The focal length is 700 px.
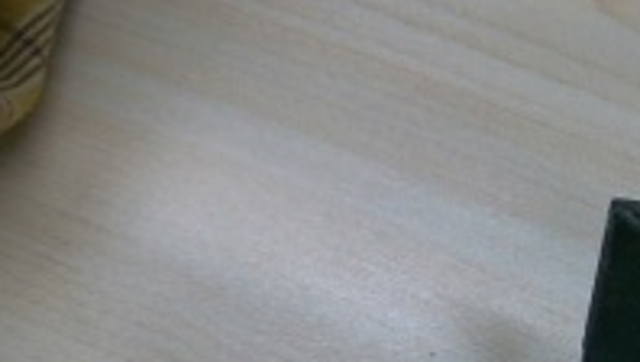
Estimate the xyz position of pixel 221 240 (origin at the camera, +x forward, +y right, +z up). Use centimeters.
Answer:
(12.8, -1.8, -1.1)

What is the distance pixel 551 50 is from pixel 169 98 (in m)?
0.08

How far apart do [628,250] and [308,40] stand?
78 millimetres

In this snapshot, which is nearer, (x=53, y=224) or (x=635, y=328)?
(x=635, y=328)

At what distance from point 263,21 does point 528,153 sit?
0.06m

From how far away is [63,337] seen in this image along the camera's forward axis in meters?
0.12

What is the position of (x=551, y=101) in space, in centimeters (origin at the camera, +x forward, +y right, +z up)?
(14.4, 4.4, 1.5)

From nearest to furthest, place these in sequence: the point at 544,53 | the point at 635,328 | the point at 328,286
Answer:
1. the point at 635,328
2. the point at 328,286
3. the point at 544,53

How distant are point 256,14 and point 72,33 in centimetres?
4.0

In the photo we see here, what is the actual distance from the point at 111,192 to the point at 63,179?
1.0cm

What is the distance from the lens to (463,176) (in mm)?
136

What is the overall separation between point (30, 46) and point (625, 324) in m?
0.10

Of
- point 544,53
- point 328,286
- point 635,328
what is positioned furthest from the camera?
point 544,53

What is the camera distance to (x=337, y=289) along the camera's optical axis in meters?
0.13

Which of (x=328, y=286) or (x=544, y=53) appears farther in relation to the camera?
(x=544, y=53)

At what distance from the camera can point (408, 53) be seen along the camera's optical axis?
0.15 m

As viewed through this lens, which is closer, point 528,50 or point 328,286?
point 328,286

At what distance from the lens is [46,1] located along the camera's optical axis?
12.7cm

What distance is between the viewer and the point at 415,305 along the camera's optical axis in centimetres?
12.6

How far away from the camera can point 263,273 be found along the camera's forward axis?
0.13m

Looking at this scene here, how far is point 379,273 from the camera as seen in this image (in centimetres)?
12.8

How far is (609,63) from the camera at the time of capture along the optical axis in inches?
5.83

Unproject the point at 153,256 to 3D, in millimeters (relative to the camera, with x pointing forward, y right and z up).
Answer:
(126, -31, -14)
